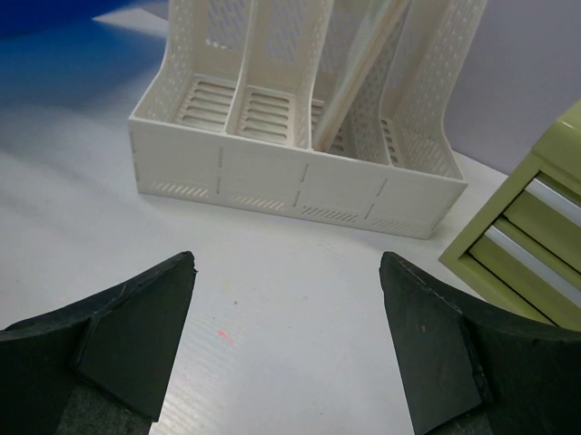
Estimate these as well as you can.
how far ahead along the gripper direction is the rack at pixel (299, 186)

16.4cm

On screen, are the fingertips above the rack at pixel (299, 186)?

no

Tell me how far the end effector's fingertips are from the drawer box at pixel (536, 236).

27.8cm

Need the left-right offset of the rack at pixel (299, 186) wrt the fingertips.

0.5cm to the right

